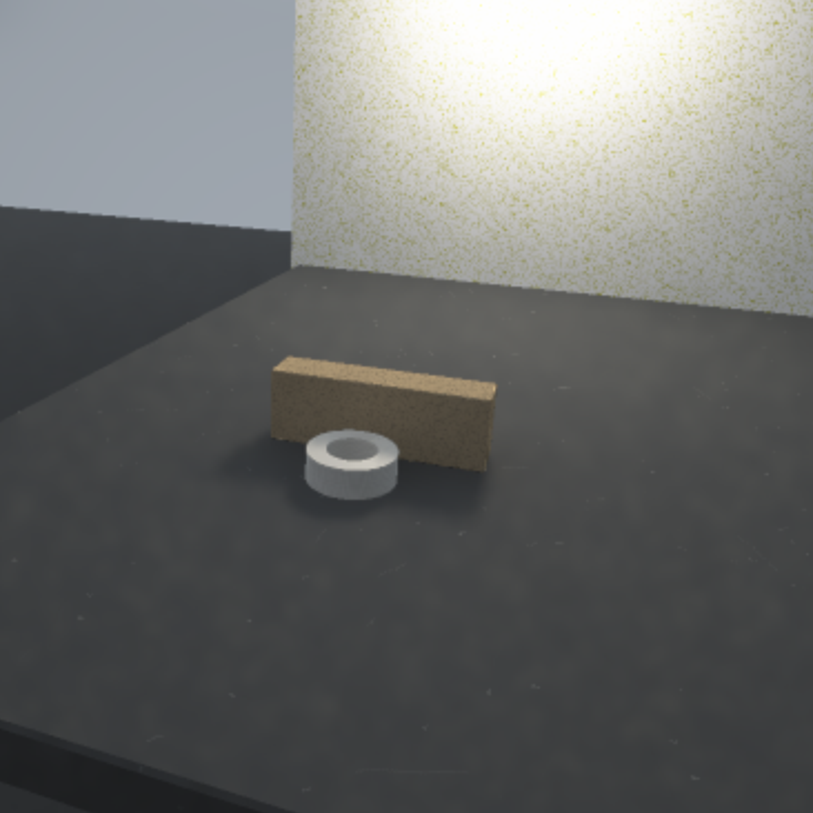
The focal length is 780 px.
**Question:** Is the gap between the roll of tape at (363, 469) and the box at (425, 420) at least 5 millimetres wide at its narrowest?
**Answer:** Yes.

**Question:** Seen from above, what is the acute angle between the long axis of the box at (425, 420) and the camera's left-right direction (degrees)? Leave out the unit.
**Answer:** 12

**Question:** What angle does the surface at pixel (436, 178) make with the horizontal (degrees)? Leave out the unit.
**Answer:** 90

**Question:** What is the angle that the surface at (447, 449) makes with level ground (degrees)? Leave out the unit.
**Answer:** 90

